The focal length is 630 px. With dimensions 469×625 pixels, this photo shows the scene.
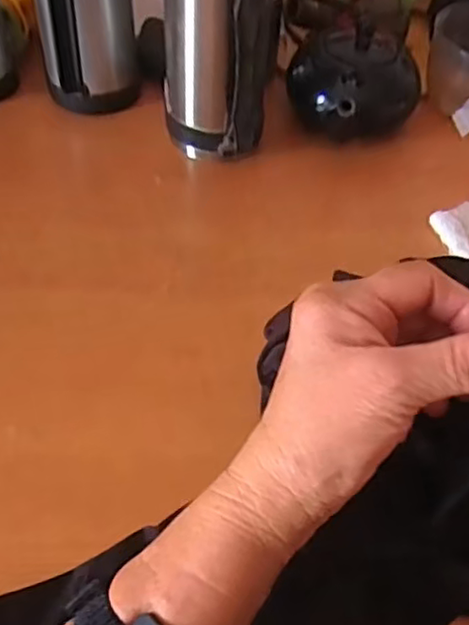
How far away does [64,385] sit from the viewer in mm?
434

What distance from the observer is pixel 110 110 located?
0.67 meters

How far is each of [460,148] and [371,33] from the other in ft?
0.42

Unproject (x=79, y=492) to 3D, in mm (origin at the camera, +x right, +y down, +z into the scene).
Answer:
(-96, 111, 379)

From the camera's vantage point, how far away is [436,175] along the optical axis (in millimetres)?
603

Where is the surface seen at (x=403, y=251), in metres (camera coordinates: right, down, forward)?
(0.141, -0.048, 0.545)

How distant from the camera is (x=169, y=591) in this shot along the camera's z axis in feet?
0.77

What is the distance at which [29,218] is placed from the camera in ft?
1.83

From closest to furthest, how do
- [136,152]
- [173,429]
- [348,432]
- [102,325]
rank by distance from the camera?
[348,432], [173,429], [102,325], [136,152]

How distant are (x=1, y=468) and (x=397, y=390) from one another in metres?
0.27

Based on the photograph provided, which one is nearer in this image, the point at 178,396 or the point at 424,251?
the point at 178,396

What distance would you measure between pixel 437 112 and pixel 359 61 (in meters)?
0.10

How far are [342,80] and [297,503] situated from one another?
0.46 meters

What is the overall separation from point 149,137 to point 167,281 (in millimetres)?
190

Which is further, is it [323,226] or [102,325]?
[323,226]

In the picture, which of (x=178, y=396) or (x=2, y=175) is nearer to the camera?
(x=178, y=396)

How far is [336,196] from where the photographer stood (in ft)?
1.94

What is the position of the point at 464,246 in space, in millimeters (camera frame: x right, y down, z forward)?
(188, -51, 534)

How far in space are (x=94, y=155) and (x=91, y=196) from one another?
58 mm

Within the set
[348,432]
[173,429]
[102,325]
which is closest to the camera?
[348,432]

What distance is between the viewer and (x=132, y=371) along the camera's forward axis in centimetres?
44.2

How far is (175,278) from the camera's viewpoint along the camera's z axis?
20.19 inches

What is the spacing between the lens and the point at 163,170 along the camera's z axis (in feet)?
1.99
